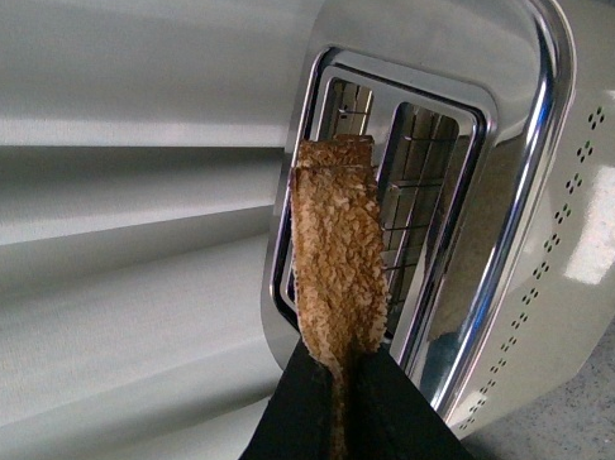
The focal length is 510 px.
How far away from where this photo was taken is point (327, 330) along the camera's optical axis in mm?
86

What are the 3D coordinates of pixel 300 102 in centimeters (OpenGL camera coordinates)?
(-0.4, 7.5, -29.4)

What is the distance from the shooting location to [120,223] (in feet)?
1.071

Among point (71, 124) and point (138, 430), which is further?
point (138, 430)

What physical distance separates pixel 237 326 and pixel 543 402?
0.243 m

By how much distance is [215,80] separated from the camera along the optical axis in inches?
13.99

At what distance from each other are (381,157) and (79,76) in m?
0.193

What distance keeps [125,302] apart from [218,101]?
156 millimetres

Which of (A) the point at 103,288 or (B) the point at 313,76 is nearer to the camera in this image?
(B) the point at 313,76

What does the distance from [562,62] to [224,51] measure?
24.6 cm

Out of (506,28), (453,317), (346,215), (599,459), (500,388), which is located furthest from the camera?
(599,459)

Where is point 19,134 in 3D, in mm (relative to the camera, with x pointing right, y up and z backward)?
(-163, 54, -274)

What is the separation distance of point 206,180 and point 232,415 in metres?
0.255

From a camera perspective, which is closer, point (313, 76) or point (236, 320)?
point (313, 76)

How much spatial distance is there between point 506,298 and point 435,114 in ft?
0.275

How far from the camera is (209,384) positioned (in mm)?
489

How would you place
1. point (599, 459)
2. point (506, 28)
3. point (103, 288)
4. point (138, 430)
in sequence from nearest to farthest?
point (506, 28)
point (103, 288)
point (599, 459)
point (138, 430)

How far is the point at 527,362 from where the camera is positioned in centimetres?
26.7

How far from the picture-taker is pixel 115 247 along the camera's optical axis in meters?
0.353

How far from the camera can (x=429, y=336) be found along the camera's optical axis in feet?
0.754

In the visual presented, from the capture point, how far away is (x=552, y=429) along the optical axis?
39.2cm

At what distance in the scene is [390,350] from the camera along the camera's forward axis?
0.821 feet

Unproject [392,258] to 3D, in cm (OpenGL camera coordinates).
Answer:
(4.1, -1.4, -24.5)
